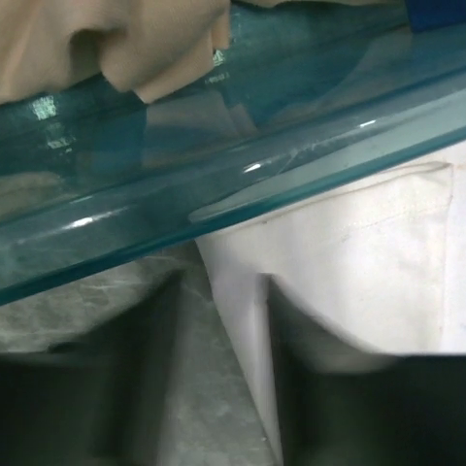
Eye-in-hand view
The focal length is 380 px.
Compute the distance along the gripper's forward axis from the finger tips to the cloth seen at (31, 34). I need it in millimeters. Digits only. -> 11
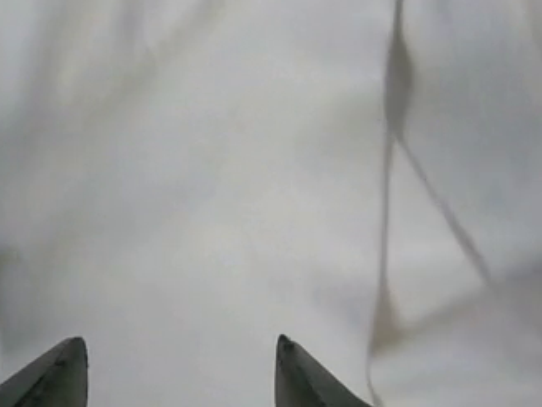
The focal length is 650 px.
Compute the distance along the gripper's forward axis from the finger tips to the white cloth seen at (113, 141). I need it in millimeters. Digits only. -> 128
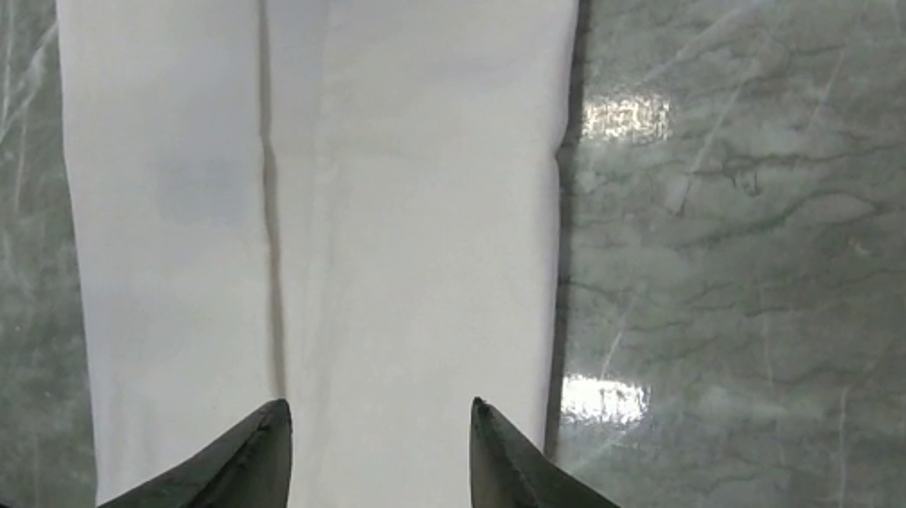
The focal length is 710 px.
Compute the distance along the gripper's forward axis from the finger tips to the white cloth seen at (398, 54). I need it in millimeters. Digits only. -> 161
